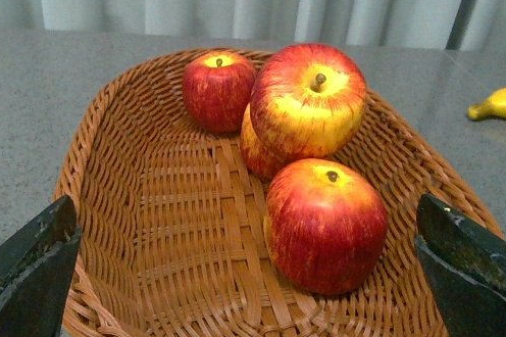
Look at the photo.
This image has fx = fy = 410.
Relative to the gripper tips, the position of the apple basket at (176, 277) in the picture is lower.
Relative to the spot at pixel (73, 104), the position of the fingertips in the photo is lower.
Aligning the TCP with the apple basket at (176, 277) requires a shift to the left.
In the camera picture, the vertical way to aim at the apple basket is down.
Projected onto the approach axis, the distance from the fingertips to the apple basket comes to 8.6 centimeters.
